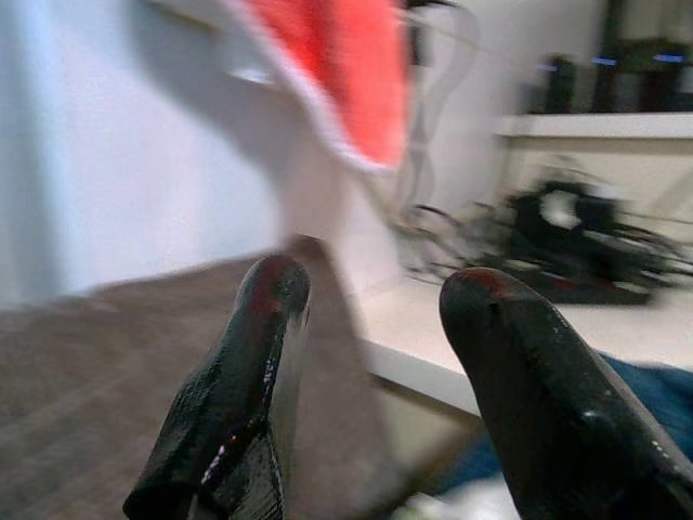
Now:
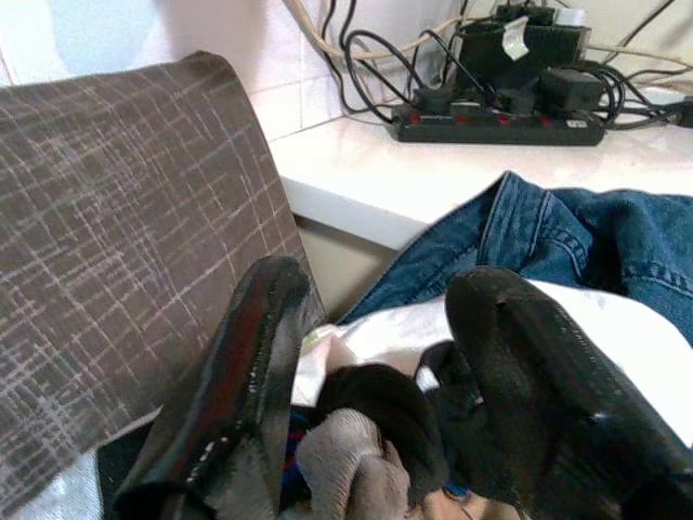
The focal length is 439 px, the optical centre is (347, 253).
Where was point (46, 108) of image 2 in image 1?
[187, 290]
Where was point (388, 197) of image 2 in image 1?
hidden
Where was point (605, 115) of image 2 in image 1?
[656, 275]
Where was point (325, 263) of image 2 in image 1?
[402, 426]
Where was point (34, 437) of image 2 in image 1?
out of view
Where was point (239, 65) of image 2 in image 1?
[326, 241]
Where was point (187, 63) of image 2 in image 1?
[287, 246]
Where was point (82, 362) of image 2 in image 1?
out of view
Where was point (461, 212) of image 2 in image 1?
hidden
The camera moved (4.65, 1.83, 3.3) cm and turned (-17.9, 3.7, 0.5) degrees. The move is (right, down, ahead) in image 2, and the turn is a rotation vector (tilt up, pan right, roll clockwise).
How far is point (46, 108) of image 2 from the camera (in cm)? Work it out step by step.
Match in image 1: (187, 290)
Lens distortion: small
With the camera's turn undone = (187, 290) rotated by (17.9, -3.7, -0.5) degrees = (149, 152)
Disparity in x = 149 − 46 = 103 px
Pixels from centre = 149 − 347 = -198 px
Depth = (focal length × move right − pixels from centre × move ahead) ÷ disparity = (439 × 4.65 − (-198) × 3.3) ÷ 103 = (2041.35 − (-653.4)) ÷ 103 = 2694.75 ÷ 103 = 26.2 cm
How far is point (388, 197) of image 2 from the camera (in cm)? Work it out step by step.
Match in image 1: hidden, so can't triangulate
Depth by eye ≈ 36.3 cm
